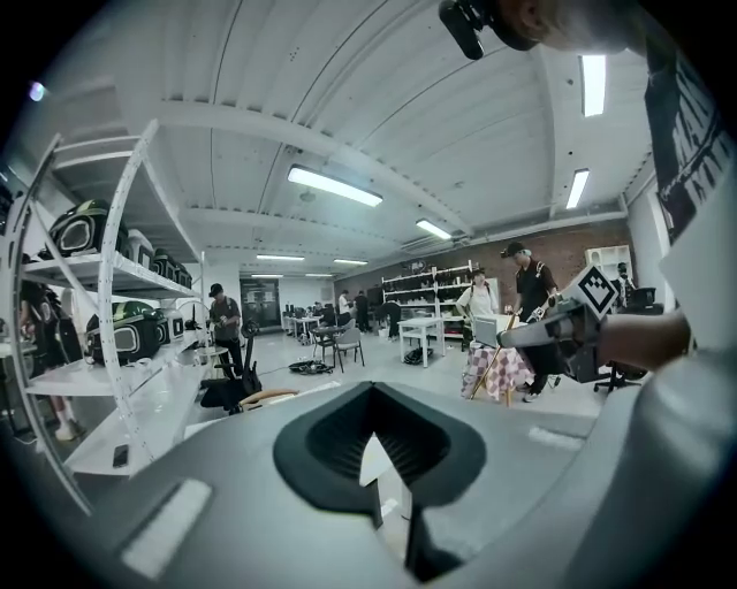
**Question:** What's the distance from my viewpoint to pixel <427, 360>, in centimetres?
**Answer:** about 306.5 cm

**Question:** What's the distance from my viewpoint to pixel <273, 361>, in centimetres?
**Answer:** about 336.4 cm

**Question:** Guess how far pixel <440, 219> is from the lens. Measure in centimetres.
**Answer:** about 344.7 cm

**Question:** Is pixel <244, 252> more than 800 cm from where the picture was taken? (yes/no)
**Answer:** no

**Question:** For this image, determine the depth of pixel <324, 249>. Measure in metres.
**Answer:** about 4.971 m

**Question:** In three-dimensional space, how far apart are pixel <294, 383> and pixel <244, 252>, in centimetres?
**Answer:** about 379.3 cm

